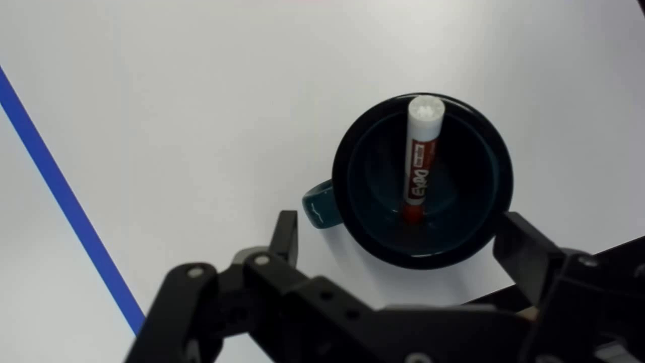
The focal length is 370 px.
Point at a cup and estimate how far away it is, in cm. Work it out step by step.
Position in the image: (357, 199)
Edges: (375, 255), (462, 101)
Span in the image = √((462 − 375)² + (255 − 101)²) = 177 px
Actual span ≈ 10.5 cm
Depth = focal length × actual span / span in the image = 370 × 10.5 / 177 = 21.9 cm
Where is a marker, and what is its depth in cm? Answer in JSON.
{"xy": [426, 107], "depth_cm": 19.4}
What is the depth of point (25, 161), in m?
0.363
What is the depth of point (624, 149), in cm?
26.9
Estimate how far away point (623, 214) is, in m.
0.275
